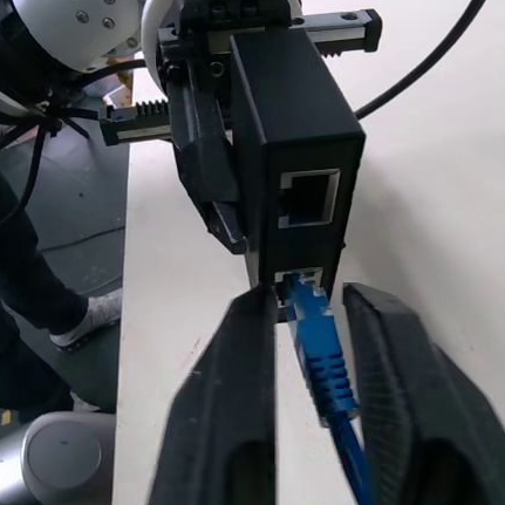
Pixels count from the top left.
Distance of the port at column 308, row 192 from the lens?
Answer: approximately 100 mm
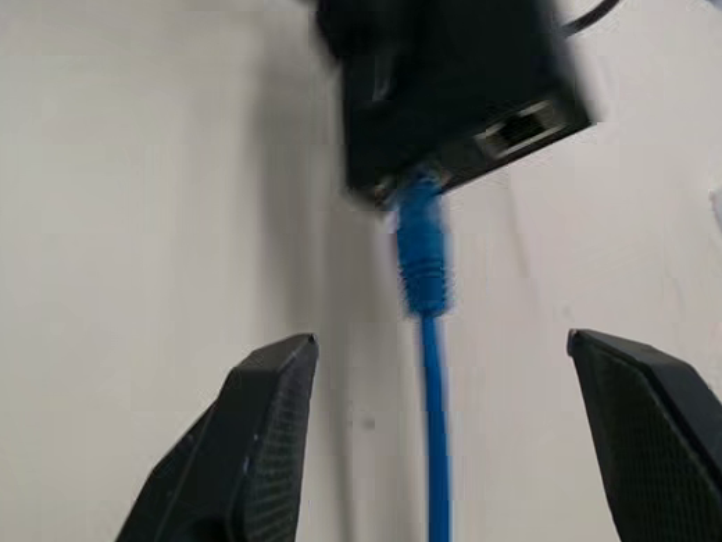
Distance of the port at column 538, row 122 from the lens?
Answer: approximately 137 mm
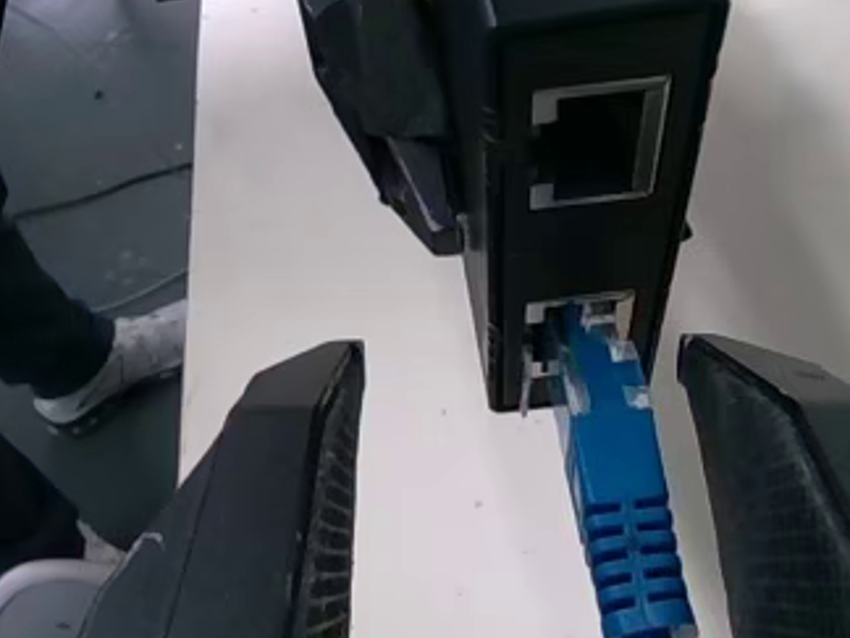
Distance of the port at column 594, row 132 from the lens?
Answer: approximately 101 mm
